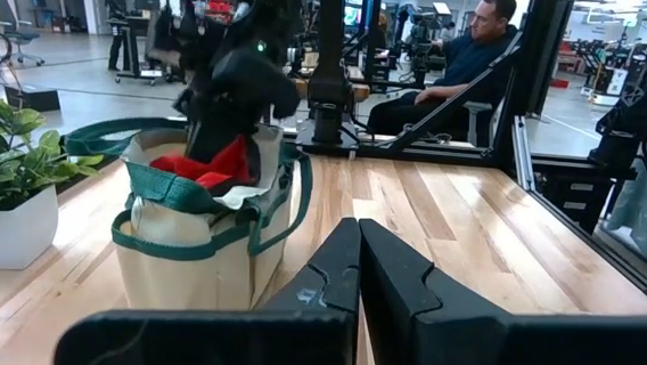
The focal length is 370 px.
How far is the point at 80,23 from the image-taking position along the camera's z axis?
436.2 centimetres

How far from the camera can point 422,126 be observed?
75.4cm

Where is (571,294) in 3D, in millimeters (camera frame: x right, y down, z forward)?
(267, 121, 393)

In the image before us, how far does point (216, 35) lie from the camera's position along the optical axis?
31.7 centimetres

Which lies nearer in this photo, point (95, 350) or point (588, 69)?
point (95, 350)

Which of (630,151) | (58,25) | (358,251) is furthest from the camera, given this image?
(58,25)

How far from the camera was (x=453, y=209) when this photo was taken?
571 millimetres

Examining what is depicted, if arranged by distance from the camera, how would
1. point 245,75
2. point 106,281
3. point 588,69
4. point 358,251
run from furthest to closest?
1. point 588,69
2. point 106,281
3. point 245,75
4. point 358,251

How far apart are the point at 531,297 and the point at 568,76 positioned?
158.30 inches

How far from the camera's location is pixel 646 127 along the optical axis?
682mm

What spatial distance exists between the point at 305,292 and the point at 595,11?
4.44 metres

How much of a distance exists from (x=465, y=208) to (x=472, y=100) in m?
0.30

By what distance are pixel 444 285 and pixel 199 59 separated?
0.30m

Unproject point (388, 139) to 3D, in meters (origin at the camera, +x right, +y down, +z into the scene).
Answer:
(0.142, -0.093, 0.801)

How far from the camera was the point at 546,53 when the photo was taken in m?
0.72

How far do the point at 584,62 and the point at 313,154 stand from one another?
3.87 metres

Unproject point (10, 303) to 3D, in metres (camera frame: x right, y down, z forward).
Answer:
(-0.273, 0.106, 0.322)

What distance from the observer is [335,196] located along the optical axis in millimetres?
578

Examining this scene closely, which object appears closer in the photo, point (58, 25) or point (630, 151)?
point (630, 151)

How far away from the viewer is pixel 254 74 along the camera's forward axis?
271 millimetres

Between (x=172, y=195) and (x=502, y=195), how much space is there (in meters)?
0.57

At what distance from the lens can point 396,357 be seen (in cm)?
6.8

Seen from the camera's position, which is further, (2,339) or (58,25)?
(58,25)
